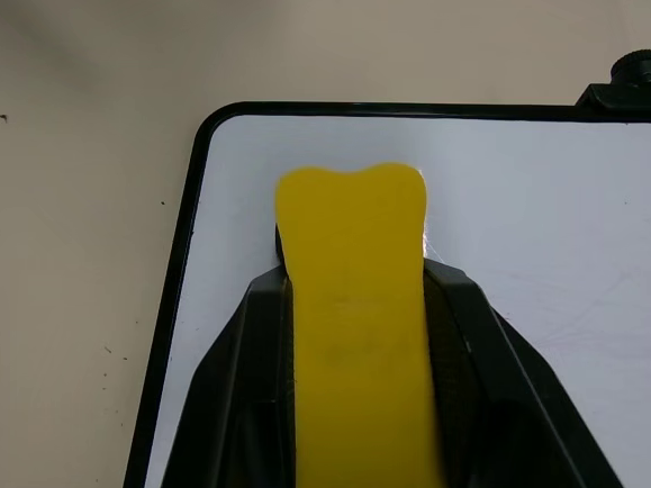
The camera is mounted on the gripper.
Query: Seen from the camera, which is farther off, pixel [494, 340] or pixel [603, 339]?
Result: My answer is pixel [603, 339].
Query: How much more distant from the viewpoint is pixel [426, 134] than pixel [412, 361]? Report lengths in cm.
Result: Pixel [426, 134] is farther by 3.7 cm.
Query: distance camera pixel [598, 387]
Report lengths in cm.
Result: It's about 9.6 cm away.
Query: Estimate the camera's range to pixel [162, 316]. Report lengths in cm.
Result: Roughly 9.9 cm.
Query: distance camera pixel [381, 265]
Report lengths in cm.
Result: About 8.8 cm.
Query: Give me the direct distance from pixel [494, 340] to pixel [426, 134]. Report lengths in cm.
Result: Best guess: 6.6 cm.
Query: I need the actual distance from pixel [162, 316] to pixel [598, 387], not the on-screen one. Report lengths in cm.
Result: approx 9.6 cm
